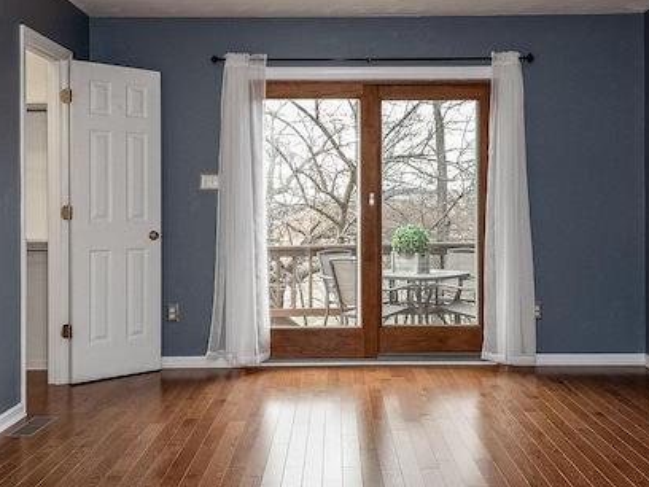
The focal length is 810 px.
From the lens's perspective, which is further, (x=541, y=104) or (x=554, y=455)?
(x=541, y=104)

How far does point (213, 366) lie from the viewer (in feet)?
18.9

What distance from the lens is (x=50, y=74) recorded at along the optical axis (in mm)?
5247

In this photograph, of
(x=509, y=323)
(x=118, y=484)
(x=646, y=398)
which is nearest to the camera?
(x=118, y=484)

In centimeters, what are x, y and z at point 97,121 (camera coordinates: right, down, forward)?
(-150, -80, 536)

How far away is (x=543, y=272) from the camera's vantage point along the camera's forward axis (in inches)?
227

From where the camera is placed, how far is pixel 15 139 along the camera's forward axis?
441 centimetres

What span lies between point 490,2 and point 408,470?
3.31m

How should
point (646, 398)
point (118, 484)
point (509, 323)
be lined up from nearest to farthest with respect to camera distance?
1. point (118, 484)
2. point (646, 398)
3. point (509, 323)

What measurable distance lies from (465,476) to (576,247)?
2.84m

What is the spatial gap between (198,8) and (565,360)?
356cm

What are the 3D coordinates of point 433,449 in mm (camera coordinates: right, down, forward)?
(504, 952, 3753)

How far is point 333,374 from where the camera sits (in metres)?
5.50

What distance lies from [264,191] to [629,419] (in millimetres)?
2821

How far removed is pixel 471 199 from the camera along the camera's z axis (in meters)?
5.86

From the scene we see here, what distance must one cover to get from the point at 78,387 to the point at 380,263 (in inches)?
87.6

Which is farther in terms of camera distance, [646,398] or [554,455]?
[646,398]

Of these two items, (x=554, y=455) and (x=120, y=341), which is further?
(x=120, y=341)

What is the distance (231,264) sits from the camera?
5.64 metres

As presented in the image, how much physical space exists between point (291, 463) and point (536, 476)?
1.04 metres

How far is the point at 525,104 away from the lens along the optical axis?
575cm

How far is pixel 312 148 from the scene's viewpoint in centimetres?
587

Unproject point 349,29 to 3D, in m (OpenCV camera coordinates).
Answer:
(0.18, -1.53, 5.77)
